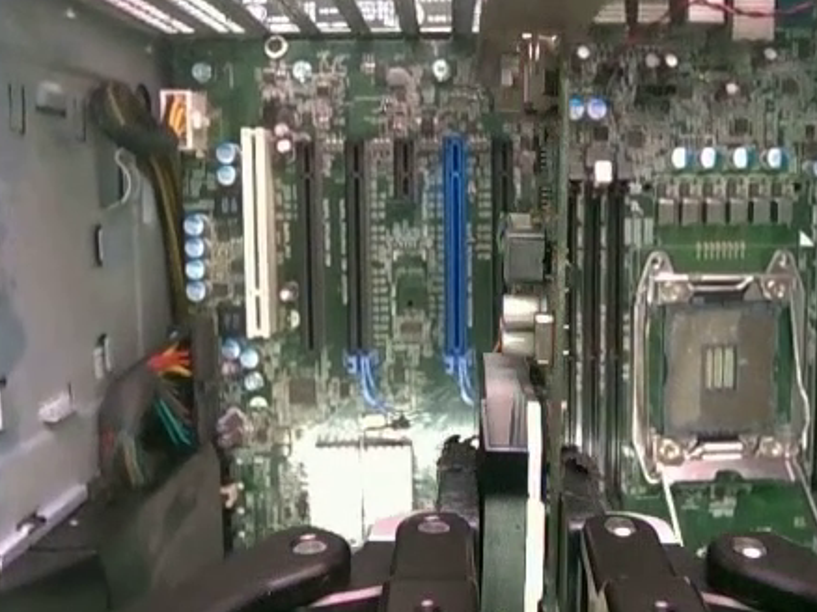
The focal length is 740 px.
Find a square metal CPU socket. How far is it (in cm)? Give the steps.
Pixel: (722, 344)
Edges: (722, 303), (722, 435)
Apparent size = 435 - 303 = 132 px
Actual size: about 5.9 cm
Distance from the camera = focal length * actual size / apparent size = 740 * 5.9 / 132 = 33.1 cm
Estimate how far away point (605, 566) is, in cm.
9.5
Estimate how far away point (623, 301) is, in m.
0.319
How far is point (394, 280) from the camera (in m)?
0.316
